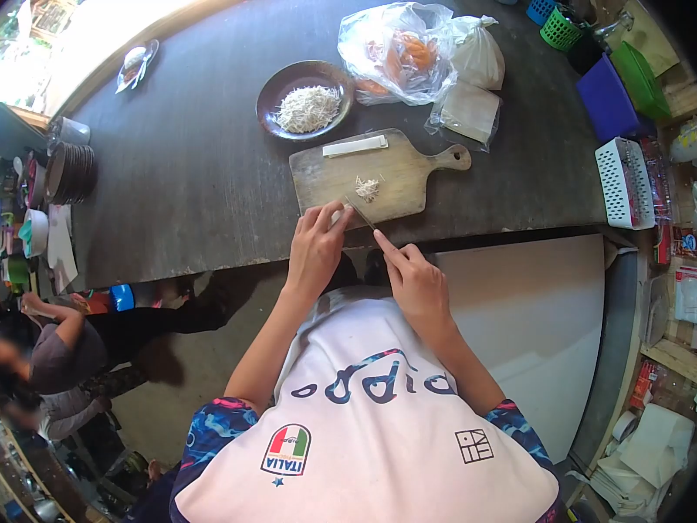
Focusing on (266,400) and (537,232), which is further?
(537,232)

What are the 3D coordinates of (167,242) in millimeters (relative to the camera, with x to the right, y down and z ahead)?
(-401, -45, 499)

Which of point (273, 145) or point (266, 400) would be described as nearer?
point (266, 400)

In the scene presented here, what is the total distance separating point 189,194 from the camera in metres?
0.487

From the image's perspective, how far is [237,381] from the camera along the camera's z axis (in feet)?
1.275

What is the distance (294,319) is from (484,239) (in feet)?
1.299

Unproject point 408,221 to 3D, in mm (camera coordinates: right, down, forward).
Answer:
(106, -70, 460)

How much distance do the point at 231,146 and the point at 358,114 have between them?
260mm

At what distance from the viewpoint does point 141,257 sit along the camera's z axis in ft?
1.672

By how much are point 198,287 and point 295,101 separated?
1.506 meters

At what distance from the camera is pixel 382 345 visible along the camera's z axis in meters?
0.355

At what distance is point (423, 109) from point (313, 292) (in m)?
0.386

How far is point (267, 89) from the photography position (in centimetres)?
44.2

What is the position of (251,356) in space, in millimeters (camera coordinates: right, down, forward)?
(-155, 154, 394)

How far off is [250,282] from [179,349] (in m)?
0.888

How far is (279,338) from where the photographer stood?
395 millimetres

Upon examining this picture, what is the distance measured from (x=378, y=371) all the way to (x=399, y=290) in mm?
126

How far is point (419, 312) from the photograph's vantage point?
0.358 m

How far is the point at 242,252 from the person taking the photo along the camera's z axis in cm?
48.4

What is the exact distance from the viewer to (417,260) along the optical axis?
37.8 cm
